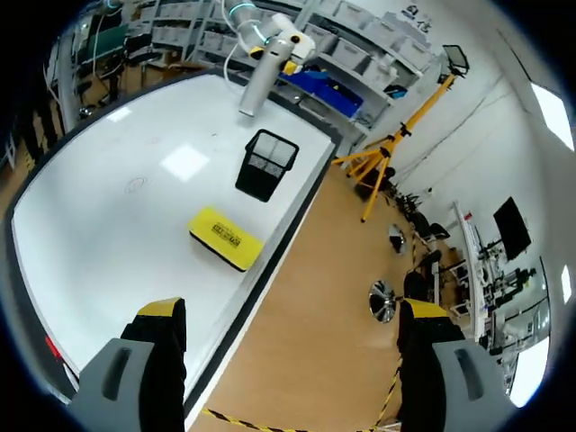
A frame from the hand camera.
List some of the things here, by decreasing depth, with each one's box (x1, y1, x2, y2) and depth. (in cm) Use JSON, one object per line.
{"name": "yellow tripod", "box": [332, 71, 461, 222], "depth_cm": 163.2}
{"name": "blue plastic bin", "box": [280, 72, 322, 94], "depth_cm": 143.8}
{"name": "blue plastic bin", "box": [315, 78, 364, 118], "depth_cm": 142.7}
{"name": "gray storage bin", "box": [363, 58, 398, 91], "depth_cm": 118.3}
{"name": "black mesh pen holder", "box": [236, 130, 299, 202], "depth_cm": 33.7}
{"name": "yellow whiteboard eraser", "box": [187, 207, 264, 272], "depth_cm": 25.8}

